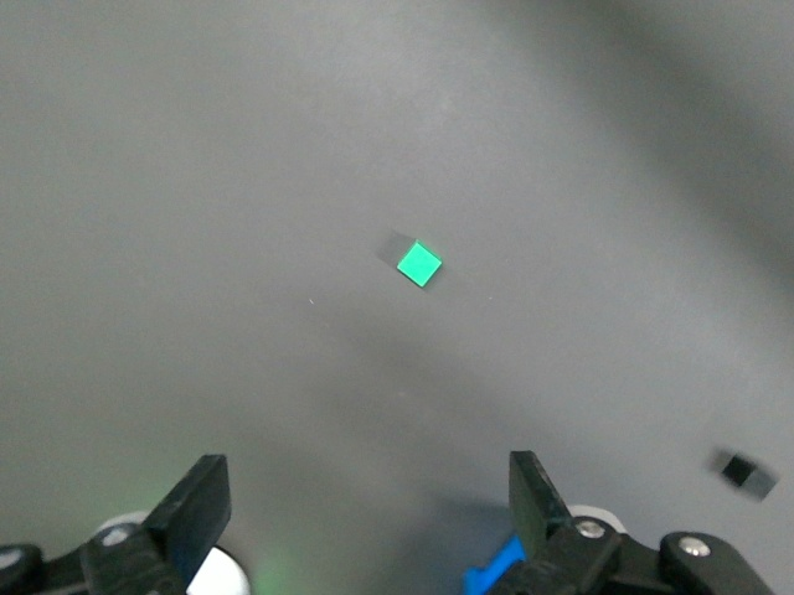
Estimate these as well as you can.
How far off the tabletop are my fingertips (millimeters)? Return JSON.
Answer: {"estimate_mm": 407}
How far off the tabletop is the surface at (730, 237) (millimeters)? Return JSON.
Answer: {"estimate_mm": 0}
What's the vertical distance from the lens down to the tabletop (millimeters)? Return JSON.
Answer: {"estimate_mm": 550}
